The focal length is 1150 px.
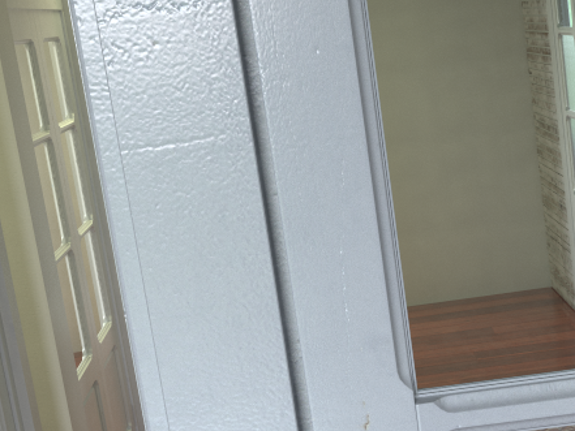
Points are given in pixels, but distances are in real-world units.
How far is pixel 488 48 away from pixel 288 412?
0.30m

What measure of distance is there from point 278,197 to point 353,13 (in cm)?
14

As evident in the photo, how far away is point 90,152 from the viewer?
16.4 ft

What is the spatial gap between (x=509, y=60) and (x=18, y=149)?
303 centimetres

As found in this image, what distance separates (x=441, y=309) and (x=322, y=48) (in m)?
0.21

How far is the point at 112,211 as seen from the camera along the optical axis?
83 cm

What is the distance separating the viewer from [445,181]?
0.84 meters

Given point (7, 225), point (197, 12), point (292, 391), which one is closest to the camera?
point (197, 12)

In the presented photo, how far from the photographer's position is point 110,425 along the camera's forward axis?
4.64 meters

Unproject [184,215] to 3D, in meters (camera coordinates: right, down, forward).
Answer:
(-0.07, 0.00, 0.81)

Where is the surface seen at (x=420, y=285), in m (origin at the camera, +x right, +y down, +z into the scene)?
(0.10, 0.05, 0.85)

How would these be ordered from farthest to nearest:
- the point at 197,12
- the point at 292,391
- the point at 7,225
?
1. the point at 7,225
2. the point at 292,391
3. the point at 197,12

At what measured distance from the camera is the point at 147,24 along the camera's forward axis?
793 mm

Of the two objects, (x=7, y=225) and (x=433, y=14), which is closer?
(x=433, y=14)

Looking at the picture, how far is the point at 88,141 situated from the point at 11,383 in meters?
1.88

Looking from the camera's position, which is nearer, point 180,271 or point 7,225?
point 180,271

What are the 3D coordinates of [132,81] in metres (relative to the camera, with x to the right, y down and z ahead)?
(-0.11, -0.09, 0.80)

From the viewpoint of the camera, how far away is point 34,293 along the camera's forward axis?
3.74 metres

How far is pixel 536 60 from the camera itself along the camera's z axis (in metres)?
0.82

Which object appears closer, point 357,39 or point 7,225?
point 357,39

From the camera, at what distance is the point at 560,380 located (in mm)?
857

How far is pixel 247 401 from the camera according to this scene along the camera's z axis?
837mm

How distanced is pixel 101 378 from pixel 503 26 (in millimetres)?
3963
